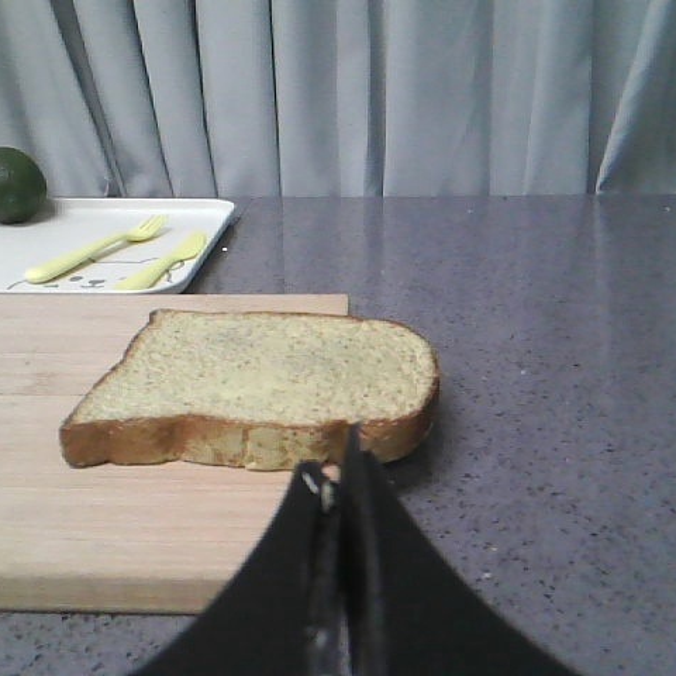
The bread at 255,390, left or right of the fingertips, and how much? 32 mm to the left
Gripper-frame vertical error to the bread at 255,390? 54 mm down
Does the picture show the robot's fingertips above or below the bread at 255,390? below
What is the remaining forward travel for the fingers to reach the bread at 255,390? 155 mm
